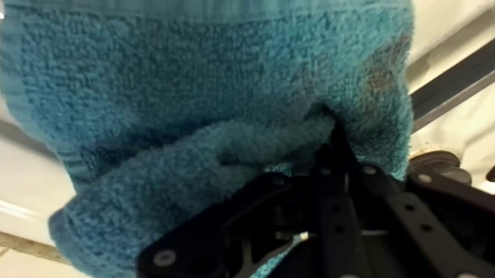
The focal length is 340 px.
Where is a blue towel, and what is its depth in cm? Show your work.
Location: (172, 79)
Endpoints: (23, 128), (411, 116)
Size in the image = √((411 - 23)² + (128 - 116)²) = 388 px
Actual size ≈ 14.6 cm
Depth = focal length × actual size / size in the image = 340 × 14.6 / 388 = 12.8 cm
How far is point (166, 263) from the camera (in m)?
0.084
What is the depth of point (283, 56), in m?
0.117
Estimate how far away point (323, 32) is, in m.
0.116
